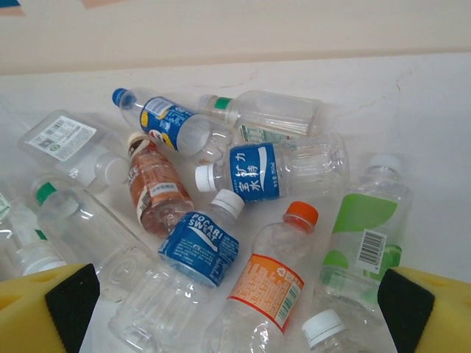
With a gradient filter shading the lower part of the frame, which of the blue-labelled bottle at column 160, row 318 or the white-capped bottle at column 266, row 170 receives heavier shading?
the blue-labelled bottle
To increase the gap between the blue-labelled bottle at column 160, row 318 and the white-capped bottle at column 266, row 170 by moving only the blue-labelled bottle at column 160, row 318, do I sweep it right or left in the image?
left
After trading the spots of the blue-labelled bottle at column 160, row 318 and the white-capped bottle at column 266, row 170, which way would the white-capped bottle at column 266, row 170 have moved in the picture, left or right?
left
Measuring in pixels up from the bottom edge of the photo, is the blue-labelled bottle at column 160, row 318 at a greater height than the white-capped bottle at column 266, row 170?
no
